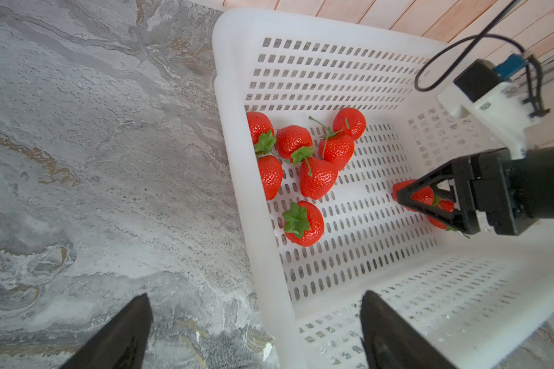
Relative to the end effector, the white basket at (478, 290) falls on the right.
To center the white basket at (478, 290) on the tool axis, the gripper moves 202 millimetres right and 103 millimetres down.
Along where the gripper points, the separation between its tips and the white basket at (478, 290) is 83 millimetres.
